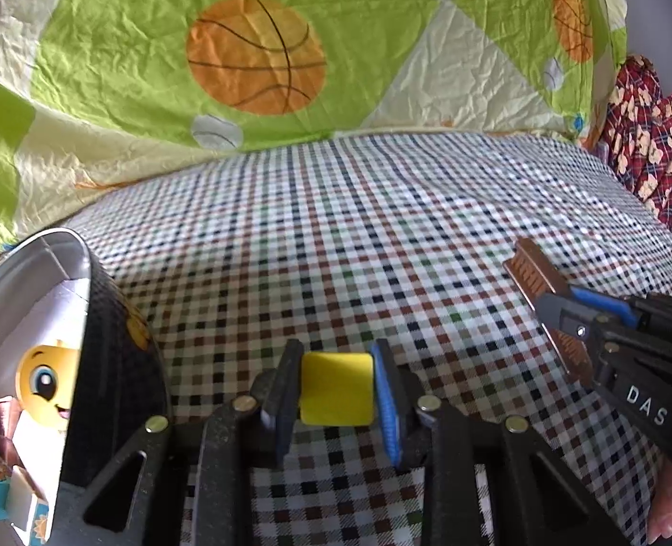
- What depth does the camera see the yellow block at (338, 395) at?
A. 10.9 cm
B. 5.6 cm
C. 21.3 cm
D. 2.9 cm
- A
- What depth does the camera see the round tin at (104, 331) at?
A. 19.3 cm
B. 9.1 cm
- B
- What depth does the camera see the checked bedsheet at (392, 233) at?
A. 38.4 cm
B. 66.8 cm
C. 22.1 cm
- C
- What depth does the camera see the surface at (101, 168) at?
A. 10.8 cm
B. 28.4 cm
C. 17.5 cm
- B
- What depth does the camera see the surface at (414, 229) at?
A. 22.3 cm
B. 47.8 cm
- A
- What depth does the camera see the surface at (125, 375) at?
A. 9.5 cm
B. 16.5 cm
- A
